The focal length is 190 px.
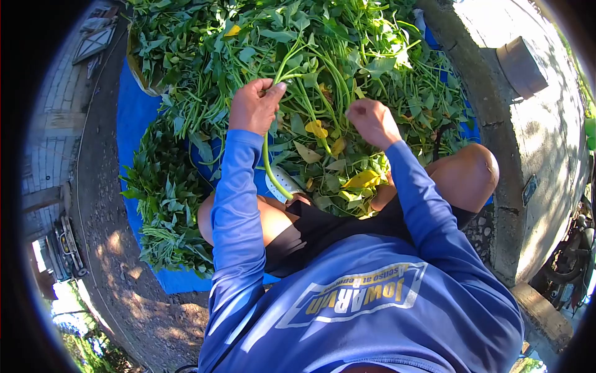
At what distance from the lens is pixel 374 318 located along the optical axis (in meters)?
0.170

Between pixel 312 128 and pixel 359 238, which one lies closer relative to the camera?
pixel 359 238

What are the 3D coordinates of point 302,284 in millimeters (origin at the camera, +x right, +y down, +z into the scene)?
(-20, 136, 259)

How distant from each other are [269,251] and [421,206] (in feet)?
1.092

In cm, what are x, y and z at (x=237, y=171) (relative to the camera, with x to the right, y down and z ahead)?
(-11.9, -3.1, 27.4)

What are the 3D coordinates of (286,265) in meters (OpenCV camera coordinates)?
(-0.072, 0.178, 0.442)

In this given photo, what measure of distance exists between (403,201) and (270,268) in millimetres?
334

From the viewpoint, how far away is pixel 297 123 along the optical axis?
1.868 ft

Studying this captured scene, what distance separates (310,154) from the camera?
662 millimetres

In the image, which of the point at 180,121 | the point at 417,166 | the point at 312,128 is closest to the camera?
the point at 417,166

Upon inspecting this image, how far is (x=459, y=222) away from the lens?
1.092 feet

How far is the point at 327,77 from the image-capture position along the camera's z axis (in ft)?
1.555

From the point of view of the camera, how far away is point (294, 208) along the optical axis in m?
0.530

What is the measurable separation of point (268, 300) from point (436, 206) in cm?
33.1

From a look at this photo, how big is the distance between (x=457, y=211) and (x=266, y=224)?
0.421m

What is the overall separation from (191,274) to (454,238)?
1168 millimetres

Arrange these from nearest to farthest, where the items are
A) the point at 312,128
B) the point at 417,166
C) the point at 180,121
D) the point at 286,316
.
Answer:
1. the point at 286,316
2. the point at 417,166
3. the point at 312,128
4. the point at 180,121

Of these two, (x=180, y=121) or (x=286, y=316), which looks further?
(x=180, y=121)

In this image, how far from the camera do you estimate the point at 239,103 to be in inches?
10.49

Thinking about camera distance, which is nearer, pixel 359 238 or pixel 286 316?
pixel 286 316

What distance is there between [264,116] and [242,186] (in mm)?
116

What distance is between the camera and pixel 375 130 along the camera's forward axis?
1.131 ft

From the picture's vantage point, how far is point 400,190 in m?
0.354
